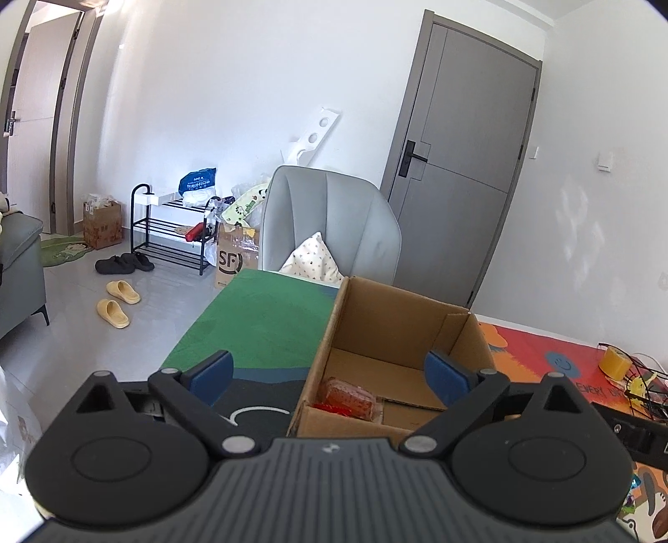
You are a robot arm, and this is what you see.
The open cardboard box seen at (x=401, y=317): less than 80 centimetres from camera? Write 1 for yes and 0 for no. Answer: 1
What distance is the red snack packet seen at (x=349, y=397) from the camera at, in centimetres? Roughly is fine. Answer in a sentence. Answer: The red snack packet seen at (x=349, y=397) lies at roughly 26 centimetres from the camera.
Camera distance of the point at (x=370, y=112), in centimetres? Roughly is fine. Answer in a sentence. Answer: The point at (x=370, y=112) has a depth from the camera of 163 centimetres.
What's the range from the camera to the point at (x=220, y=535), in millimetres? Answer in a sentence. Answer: The point at (x=220, y=535) is at a depth of 34 millimetres.
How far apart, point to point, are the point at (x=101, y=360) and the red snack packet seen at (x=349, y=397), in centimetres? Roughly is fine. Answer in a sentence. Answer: In the real scene, the point at (x=101, y=360) and the red snack packet seen at (x=349, y=397) are separated by 130 centimetres, point to point.
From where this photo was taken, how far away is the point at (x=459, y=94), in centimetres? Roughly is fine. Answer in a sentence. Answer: The camera is separated from the point at (x=459, y=94) by 152 centimetres.
